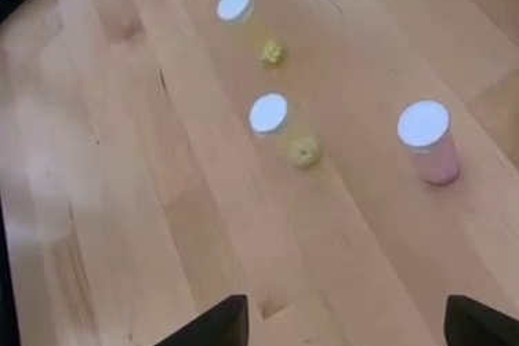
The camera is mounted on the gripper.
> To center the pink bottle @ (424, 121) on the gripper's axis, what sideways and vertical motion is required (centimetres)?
right by 5.1cm and up by 3.1cm
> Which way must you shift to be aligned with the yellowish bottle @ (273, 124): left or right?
left
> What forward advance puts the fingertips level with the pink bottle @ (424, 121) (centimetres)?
approximately 14.1cm
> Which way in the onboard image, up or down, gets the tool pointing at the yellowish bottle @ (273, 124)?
up
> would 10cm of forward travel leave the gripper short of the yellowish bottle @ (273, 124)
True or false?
true
